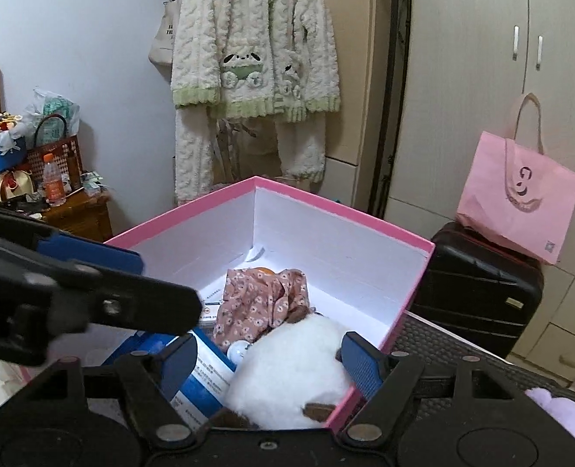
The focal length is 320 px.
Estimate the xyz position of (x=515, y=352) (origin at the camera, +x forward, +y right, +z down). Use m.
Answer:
(0.917, 0.851, 0.408)

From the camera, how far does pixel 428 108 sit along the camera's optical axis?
848 mm

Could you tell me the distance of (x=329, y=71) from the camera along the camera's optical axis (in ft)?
3.159

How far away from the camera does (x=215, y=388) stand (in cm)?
19.4

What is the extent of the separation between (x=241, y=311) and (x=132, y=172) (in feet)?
4.417

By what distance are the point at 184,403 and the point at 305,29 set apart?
1.066 m

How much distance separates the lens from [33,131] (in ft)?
2.749

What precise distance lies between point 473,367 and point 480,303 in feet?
2.646

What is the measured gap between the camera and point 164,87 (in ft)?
4.253

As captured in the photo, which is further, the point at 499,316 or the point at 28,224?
the point at 499,316

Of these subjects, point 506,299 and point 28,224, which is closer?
point 28,224

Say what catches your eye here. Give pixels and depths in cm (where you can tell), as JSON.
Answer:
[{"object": "blue-and-white carton", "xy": [203, 378], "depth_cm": 19.8}, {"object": "lilac plush", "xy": [573, 417]}, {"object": "black mat", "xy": [447, 347], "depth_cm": 30.2}]

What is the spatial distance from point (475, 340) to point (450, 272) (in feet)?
0.707

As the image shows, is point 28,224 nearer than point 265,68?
Yes

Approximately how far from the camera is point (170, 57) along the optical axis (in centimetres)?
112.6

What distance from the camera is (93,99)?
1.081m

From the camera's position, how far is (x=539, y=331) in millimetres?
837

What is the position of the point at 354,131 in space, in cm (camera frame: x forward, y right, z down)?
(114.1, 24.9, -38.0)
